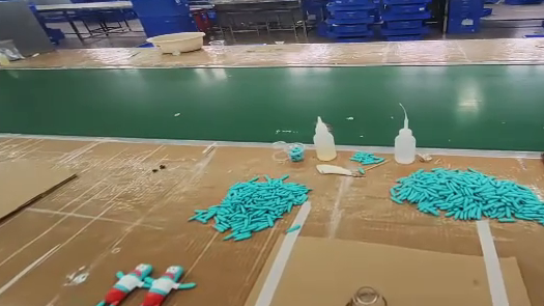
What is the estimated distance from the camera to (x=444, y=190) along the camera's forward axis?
18.21 inches

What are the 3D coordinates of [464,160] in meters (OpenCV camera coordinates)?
(0.333, 0.025, 0.524)

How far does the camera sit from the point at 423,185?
1.585 ft

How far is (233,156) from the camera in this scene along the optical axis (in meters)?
0.69

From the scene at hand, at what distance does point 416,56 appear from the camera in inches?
42.03

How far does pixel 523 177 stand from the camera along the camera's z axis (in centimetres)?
46.4

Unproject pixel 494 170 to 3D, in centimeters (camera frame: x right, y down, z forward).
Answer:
(36.7, 4.5, 49.1)

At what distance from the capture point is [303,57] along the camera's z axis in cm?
126.8

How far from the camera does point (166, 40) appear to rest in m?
1.69

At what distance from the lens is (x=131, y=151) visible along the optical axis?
0.80 m

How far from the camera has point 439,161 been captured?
0.54 m
